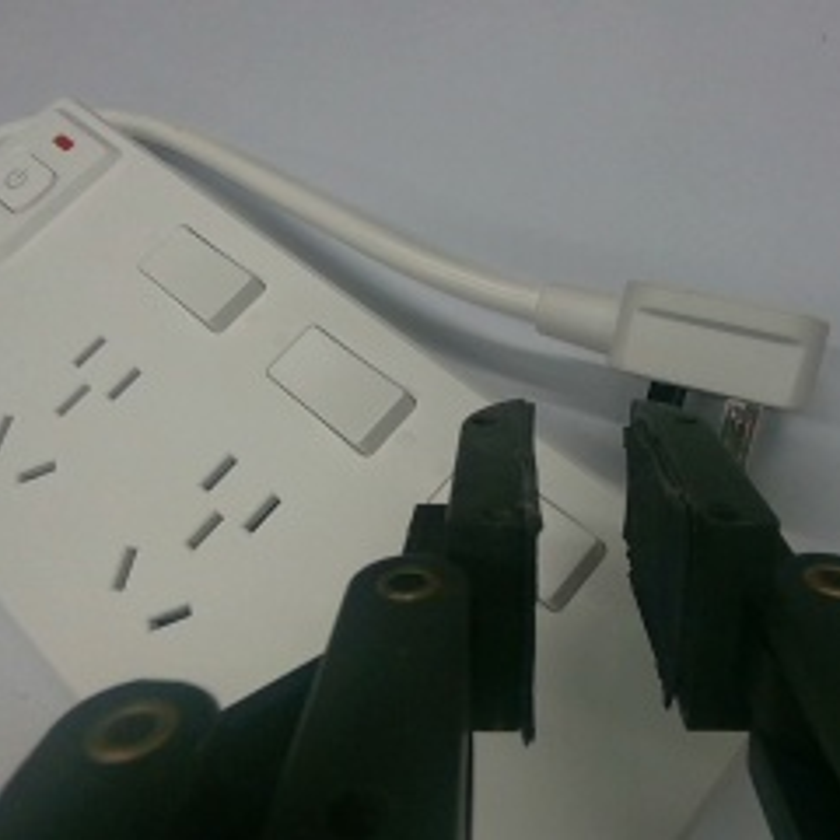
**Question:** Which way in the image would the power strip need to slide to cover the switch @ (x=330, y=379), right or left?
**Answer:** right

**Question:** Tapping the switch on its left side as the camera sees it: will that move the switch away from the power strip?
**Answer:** yes

